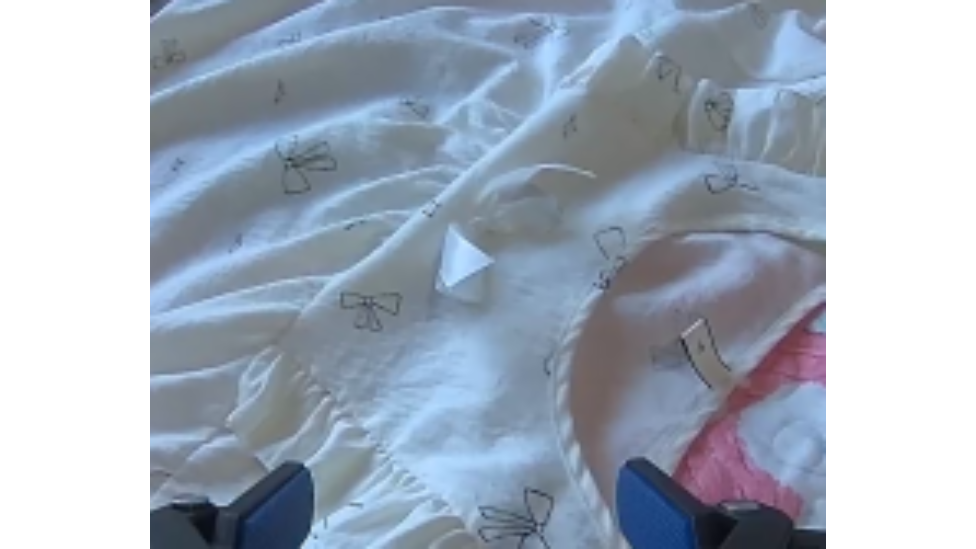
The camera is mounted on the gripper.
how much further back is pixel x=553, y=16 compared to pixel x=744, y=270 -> approx. 14.1 cm
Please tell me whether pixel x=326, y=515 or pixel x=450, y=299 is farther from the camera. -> pixel x=450, y=299
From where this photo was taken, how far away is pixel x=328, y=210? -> approx. 35.1 cm
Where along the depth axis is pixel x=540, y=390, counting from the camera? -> approx. 26.2 cm
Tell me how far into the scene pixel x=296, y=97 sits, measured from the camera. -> approx. 41.7 cm
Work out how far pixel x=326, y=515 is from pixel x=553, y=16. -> approx. 33.7 cm
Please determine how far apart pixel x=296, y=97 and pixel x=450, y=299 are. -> approx. 20.2 cm
